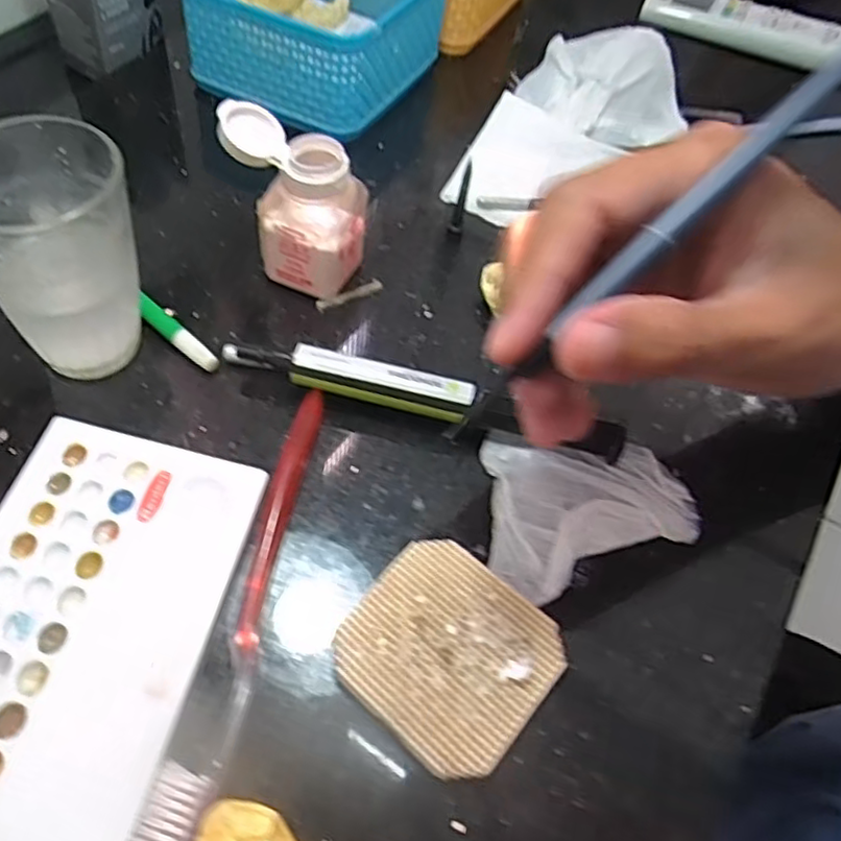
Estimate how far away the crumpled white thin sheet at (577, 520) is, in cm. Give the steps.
Edge pixels: (492, 520), (700, 520)
Physical size ≈ 8.4 cm
Apparent size = 700 − 492 = 208 px
Focal length ≈ 670 px
Depth = focal length × physical size ÷ apparent size = 670 × 8.4 ÷ 208 = 27.1 cm
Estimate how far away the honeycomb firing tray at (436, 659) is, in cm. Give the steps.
Edge pixels: (364, 594), (526, 726)
Physical size ≈ 7.3 cm
Apparent size = √((526 − 364)² + (726 − 594)²) = 209 px
Depth = focal length × physical size ÷ apparent size = 670 × 7.3 ÷ 209 = 23.4 cm
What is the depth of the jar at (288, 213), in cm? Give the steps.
Edge pixels: (253, 103), (323, 299)
Physical size ≈ 10.0 cm
Apparent size = √((323 − 253)² + (299 − 103)²) = 208 px
Depth = focal length × physical size ÷ apparent size = 670 × 10.0 ÷ 208 = 32.2 cm
